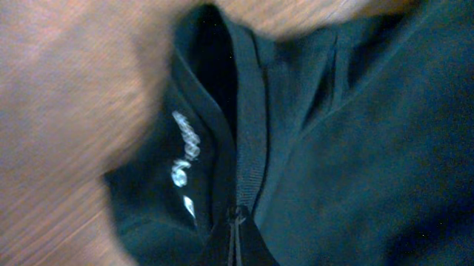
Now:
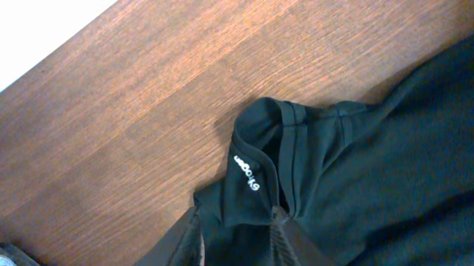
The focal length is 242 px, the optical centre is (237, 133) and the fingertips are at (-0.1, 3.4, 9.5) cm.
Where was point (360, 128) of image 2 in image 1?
[361, 75]
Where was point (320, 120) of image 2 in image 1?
[306, 52]
